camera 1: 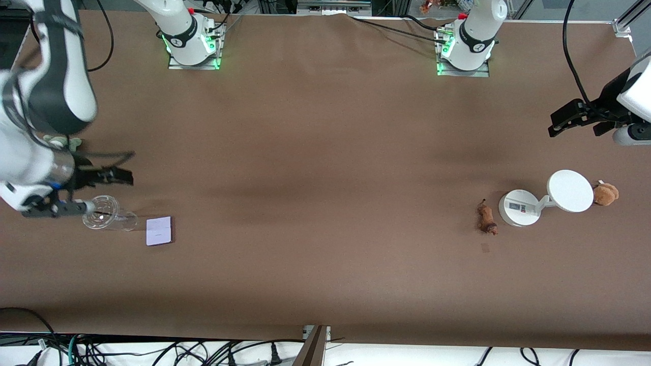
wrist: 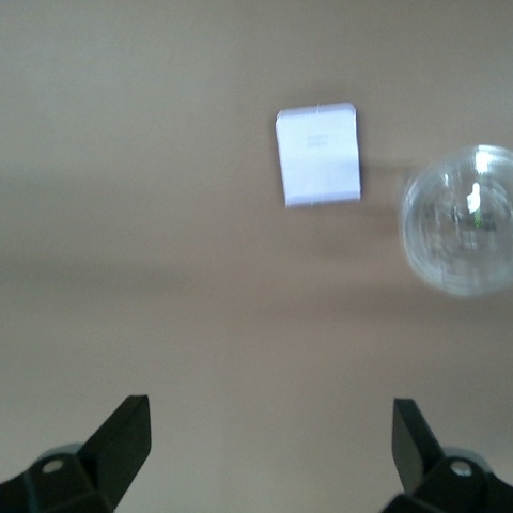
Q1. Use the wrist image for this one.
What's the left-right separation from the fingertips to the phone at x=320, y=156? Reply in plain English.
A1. 3.0 cm right or so.

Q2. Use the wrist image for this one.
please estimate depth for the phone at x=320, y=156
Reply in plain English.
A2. I'd say 40.0 cm.

